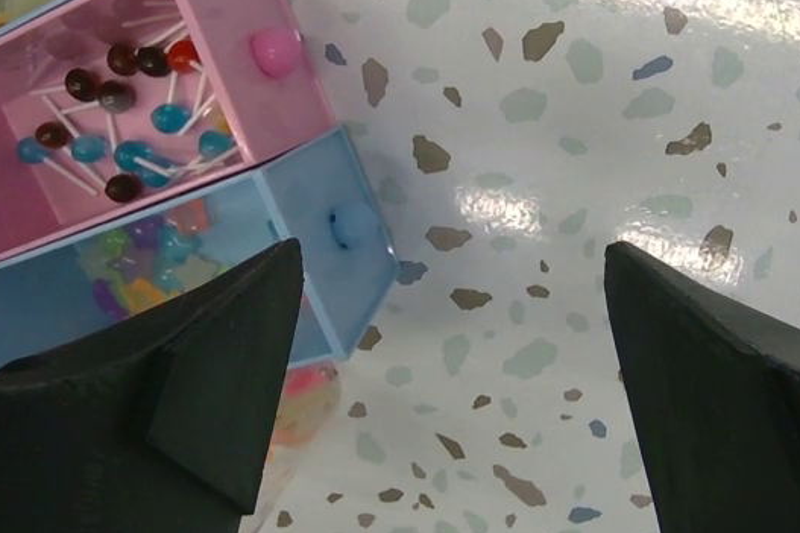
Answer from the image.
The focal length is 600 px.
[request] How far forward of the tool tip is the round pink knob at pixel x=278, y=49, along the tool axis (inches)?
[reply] ~4.0 inches
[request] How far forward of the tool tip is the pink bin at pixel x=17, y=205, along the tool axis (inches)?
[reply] ~3.7 inches
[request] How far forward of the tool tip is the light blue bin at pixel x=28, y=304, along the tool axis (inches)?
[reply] ~1.8 inches
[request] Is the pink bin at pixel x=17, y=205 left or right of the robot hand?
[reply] Left
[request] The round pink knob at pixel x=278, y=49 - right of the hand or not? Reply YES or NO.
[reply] NO
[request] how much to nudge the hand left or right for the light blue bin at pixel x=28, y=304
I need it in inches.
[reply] 7.6 inches left
